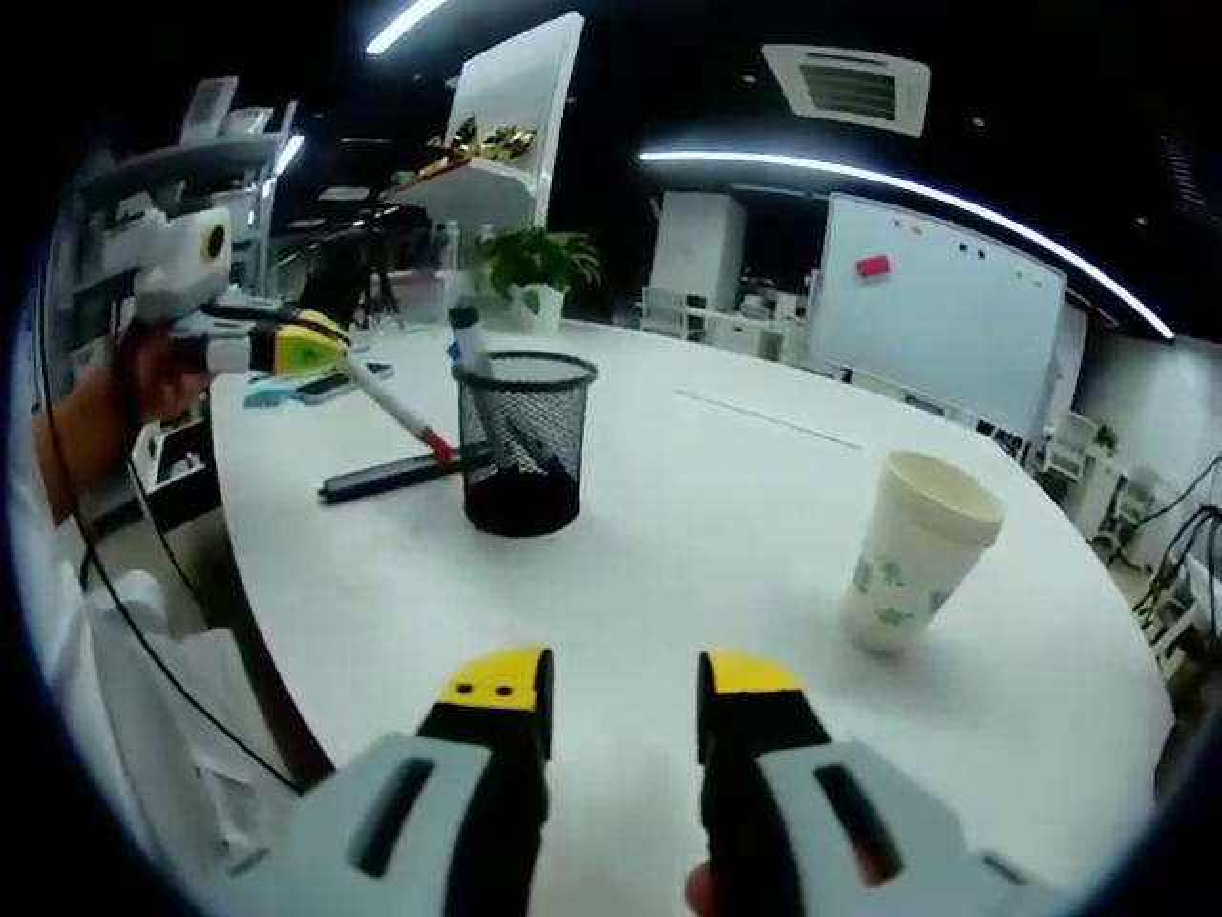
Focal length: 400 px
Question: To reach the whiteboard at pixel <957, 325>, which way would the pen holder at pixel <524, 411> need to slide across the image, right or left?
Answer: right

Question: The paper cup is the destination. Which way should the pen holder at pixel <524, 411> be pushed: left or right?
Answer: right

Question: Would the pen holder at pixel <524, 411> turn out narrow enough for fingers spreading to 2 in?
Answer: Nope.

